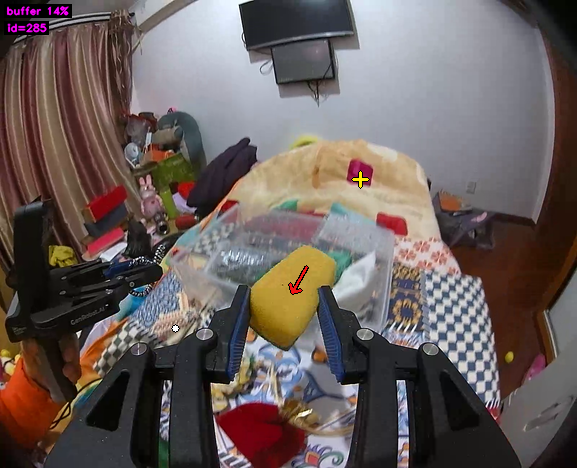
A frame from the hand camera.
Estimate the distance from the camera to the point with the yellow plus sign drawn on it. About 26.9 in from the camera.
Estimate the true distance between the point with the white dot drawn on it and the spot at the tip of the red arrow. Around 9.2 in.
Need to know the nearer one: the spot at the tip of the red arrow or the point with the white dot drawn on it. The spot at the tip of the red arrow is nearer.
